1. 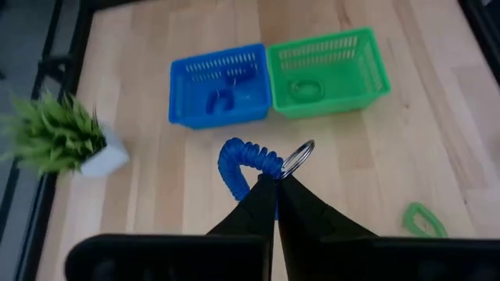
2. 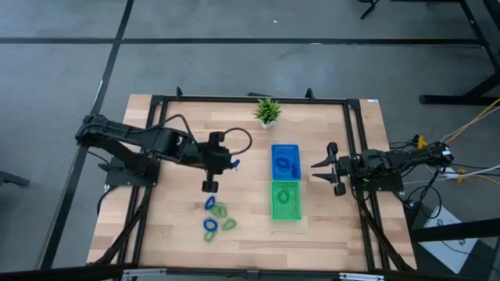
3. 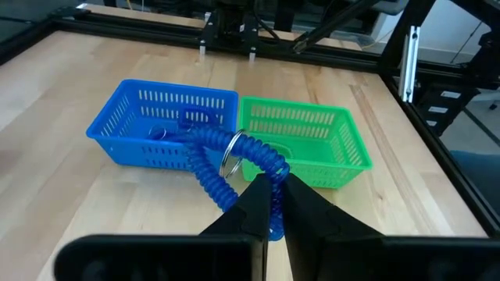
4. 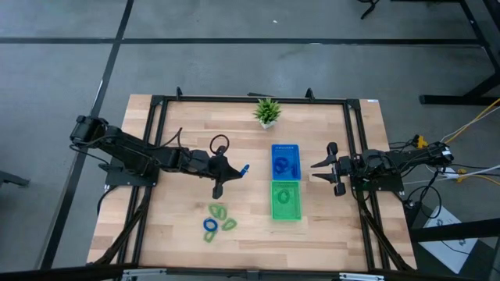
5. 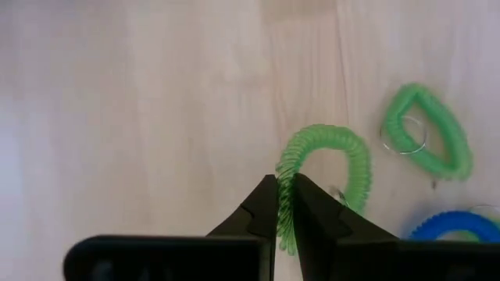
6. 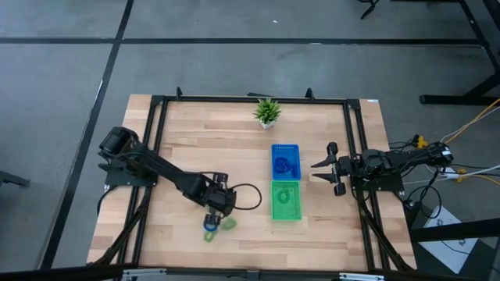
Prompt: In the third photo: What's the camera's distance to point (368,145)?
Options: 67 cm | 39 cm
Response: 39 cm

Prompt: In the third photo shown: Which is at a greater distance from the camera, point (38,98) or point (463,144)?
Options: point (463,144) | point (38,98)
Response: point (463,144)

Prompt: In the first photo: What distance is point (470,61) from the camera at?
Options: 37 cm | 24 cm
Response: 37 cm

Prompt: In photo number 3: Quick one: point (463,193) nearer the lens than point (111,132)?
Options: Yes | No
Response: No

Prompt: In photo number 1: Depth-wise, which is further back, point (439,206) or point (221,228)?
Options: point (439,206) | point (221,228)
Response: point (439,206)

